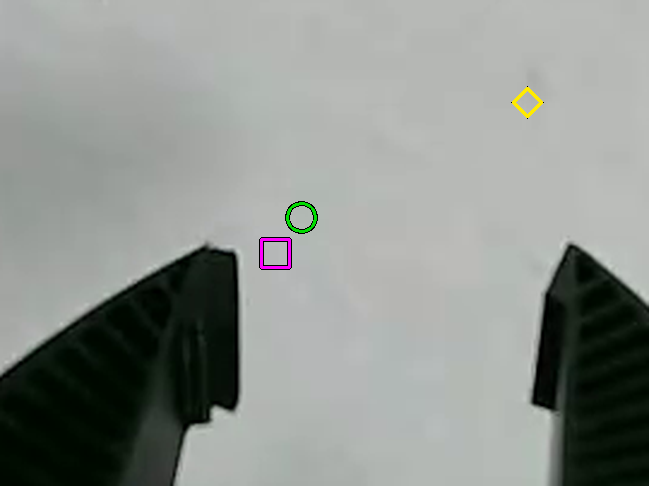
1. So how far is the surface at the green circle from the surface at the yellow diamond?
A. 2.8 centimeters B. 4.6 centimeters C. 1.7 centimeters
B
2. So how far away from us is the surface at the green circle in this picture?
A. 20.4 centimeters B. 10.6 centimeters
A
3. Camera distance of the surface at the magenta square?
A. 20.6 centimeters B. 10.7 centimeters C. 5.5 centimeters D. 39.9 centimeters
A
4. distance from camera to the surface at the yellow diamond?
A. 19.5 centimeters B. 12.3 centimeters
A
